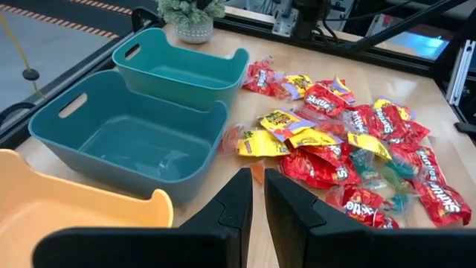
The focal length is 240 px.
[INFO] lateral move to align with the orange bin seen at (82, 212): left: 8 in
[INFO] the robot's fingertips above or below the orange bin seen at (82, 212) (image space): above
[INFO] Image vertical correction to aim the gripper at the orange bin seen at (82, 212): down
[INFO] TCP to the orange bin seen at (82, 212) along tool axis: 5 in
